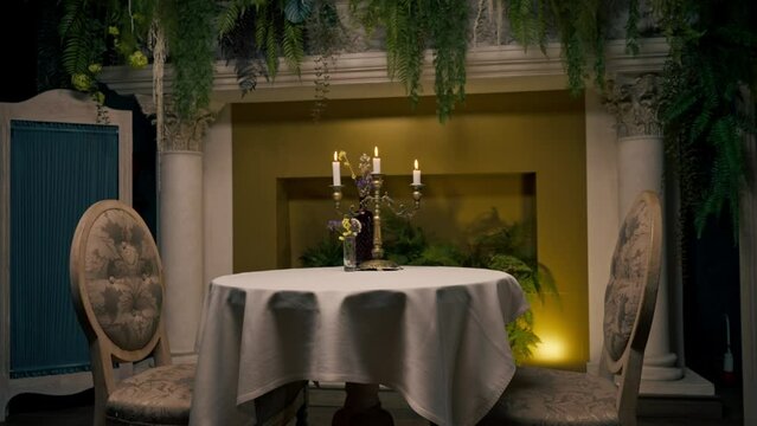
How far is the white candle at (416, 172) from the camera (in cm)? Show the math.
Edge pixels: (416, 159), (416, 186)
Physical size ≈ 9.8 cm
Apparent size = 186 - 159 = 27 px
Focal length ≈ 700 px
Distance = focal length · physical size / apparent size = 700 · 9.8 / 27 = 254.1 cm
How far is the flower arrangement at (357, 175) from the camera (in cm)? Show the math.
Edge pixels: (362, 153), (362, 199)
Physical size ≈ 17.2 cm
Apparent size = 199 - 153 = 46 px
Distance = focal length · physical size / apparent size = 700 · 17.2 / 46 = 261.7 cm
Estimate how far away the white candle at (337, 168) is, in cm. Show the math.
Edge pixels: (336, 150), (336, 186)
Physical size ≈ 13.0 cm
Apparent size = 186 - 150 = 36 px
Distance = focal length · physical size / apparent size = 700 · 13.0 / 36 = 252.8 cm
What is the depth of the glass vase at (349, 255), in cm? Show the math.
Edge pixels: (349, 236), (350, 270)
Physical size ≈ 12.9 cm
Apparent size = √((350 - 349)² + (270 - 236)²) = 34 px
Distance = focal length · physical size / apparent size = 700 · 12.9 / 34 = 265.6 cm
